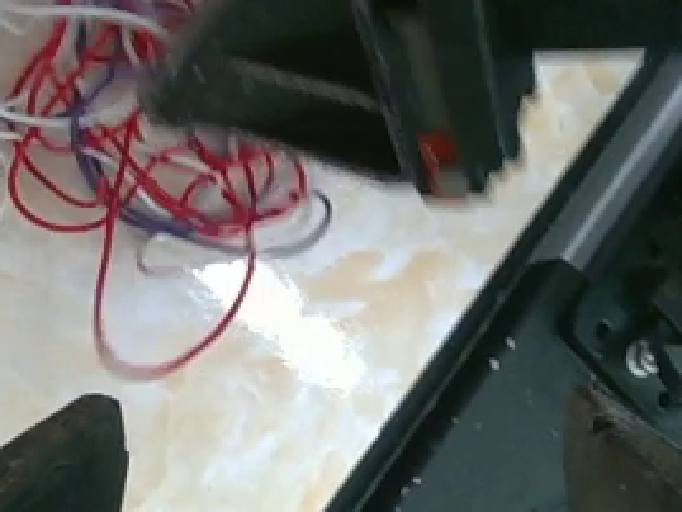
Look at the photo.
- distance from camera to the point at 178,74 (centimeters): 24
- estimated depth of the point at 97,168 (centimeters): 29
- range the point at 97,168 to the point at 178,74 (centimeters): 6
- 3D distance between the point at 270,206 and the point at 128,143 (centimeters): 5
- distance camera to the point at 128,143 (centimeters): 29
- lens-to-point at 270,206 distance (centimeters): 31
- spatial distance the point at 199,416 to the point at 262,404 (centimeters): 2
